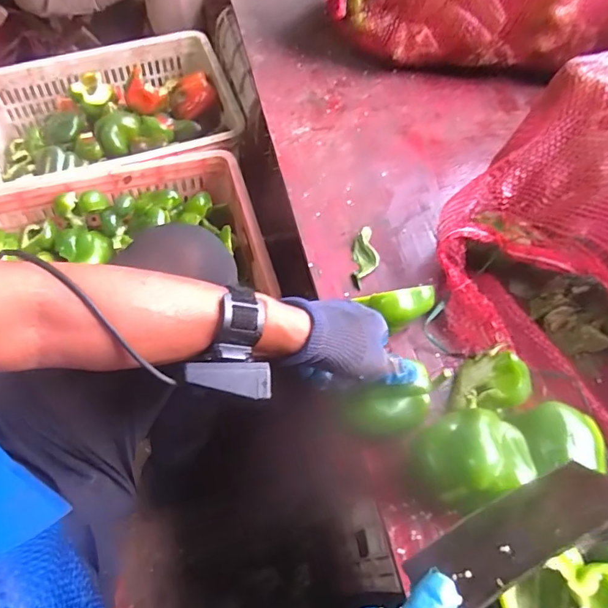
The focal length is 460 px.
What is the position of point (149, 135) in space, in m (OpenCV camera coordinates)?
(-0.304, -0.321, 0.883)

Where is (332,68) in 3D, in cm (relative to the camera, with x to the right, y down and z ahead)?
(3.7, -40.0, 85.6)

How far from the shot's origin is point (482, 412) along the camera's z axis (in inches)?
17.49

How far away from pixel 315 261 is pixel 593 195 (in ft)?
0.947

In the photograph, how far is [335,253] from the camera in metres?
0.628

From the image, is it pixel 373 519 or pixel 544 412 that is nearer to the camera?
pixel 544 412

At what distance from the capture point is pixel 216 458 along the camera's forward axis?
2.452 feet

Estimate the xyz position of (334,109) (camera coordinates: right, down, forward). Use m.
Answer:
(0.038, -0.306, 0.788)

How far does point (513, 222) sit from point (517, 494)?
31.1 cm

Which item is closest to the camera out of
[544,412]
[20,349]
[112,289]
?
[20,349]

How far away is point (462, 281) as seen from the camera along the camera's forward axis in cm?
56.7

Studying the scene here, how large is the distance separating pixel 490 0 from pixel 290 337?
66.6cm

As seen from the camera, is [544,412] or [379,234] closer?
[544,412]

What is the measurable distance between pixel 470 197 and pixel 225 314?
1.158 feet

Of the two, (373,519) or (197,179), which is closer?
(373,519)

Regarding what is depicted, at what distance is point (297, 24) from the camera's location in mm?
917

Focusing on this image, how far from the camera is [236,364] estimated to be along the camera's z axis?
1.167 feet

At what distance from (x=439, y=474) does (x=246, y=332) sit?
22.2 centimetres

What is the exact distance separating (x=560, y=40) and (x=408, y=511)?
29.67 inches

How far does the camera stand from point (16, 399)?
37.7 centimetres

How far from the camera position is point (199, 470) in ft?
2.434

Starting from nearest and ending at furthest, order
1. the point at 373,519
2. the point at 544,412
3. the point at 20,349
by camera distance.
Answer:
the point at 20,349, the point at 544,412, the point at 373,519

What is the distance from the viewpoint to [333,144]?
2.442 feet
